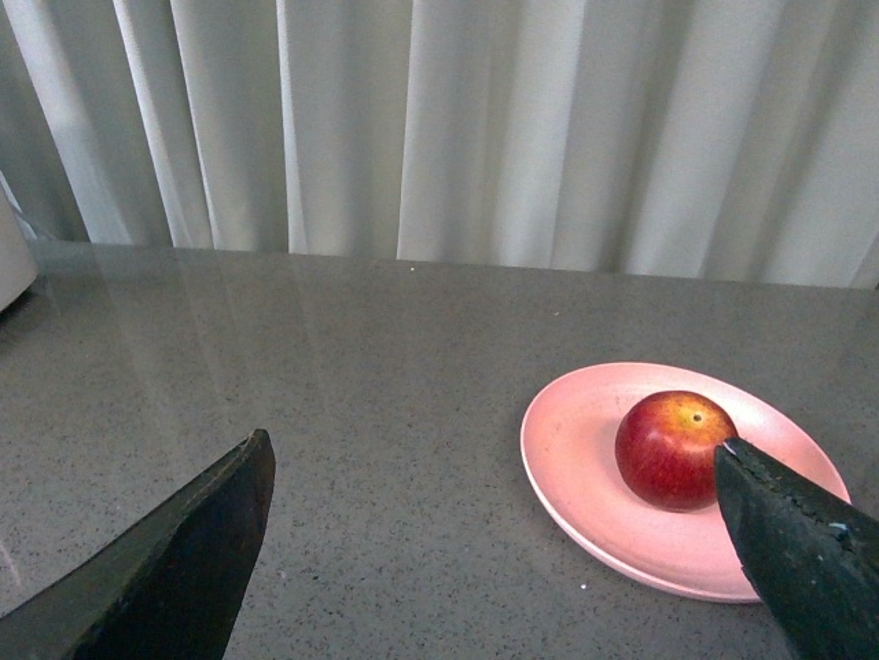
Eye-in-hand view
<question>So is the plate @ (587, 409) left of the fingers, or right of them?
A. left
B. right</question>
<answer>B. right</answer>
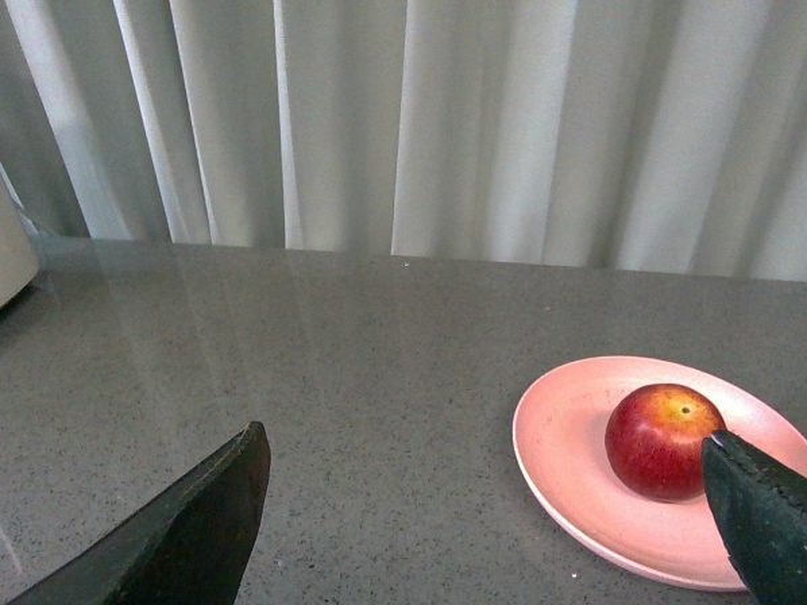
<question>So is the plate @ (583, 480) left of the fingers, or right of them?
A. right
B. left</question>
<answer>A. right</answer>
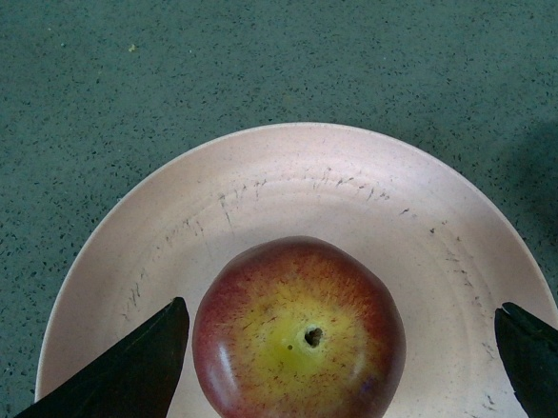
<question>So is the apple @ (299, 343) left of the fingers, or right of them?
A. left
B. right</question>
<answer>A. left</answer>
